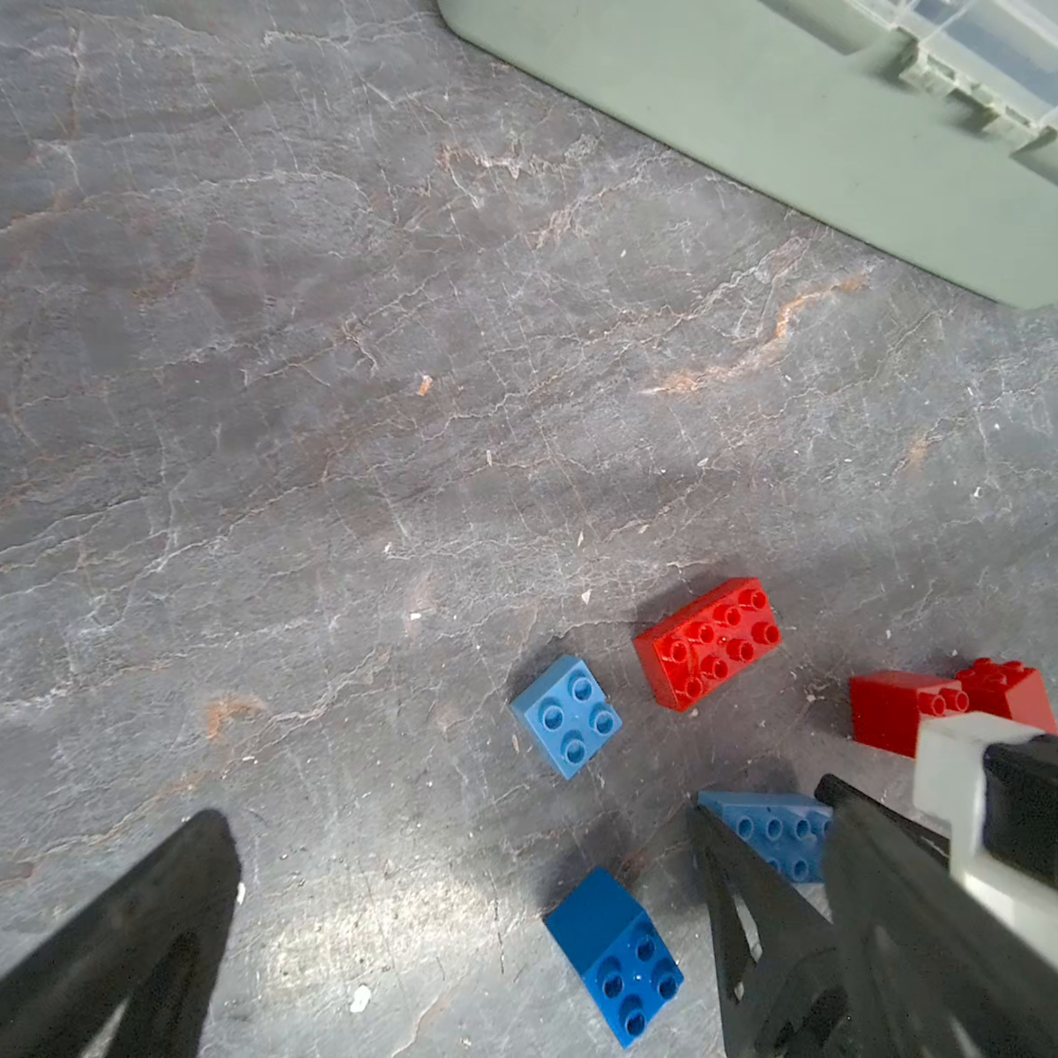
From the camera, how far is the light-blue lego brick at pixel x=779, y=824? about 26.3 centimeters
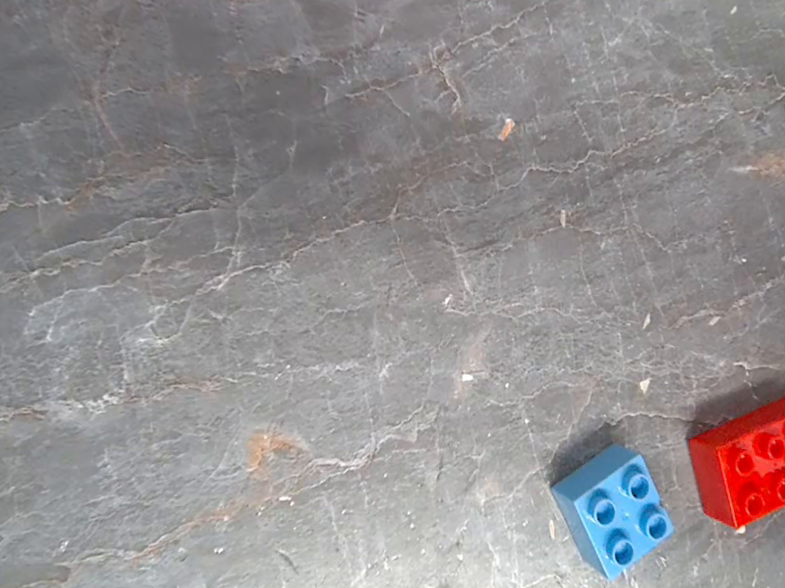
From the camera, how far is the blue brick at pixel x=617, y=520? about 22.7 centimeters
